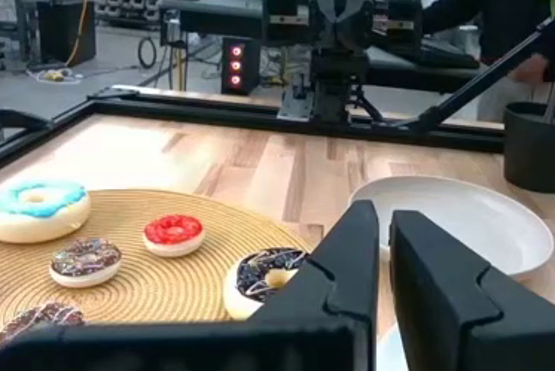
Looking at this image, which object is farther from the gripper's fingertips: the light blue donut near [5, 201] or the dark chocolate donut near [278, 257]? light blue donut
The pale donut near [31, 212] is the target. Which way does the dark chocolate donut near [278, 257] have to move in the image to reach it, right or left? left
